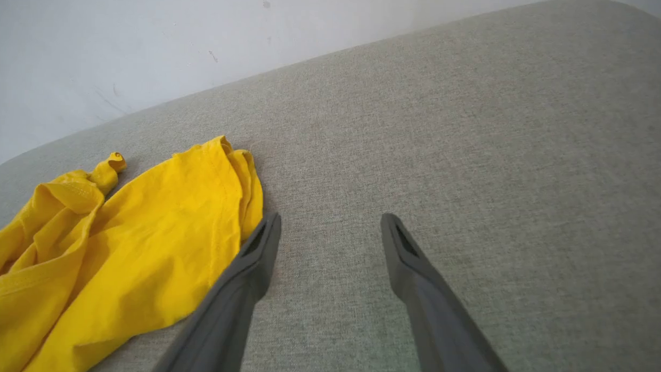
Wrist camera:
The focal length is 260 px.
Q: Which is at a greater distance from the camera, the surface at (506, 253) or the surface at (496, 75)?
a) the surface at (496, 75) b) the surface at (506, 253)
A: a
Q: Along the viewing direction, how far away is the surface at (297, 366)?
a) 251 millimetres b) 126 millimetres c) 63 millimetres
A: b
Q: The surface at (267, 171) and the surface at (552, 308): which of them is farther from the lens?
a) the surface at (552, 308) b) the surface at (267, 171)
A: b
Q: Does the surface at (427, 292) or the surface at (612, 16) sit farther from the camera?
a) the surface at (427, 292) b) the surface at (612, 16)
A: b
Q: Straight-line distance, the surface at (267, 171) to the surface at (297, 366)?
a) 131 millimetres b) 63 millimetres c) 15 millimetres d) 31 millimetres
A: a
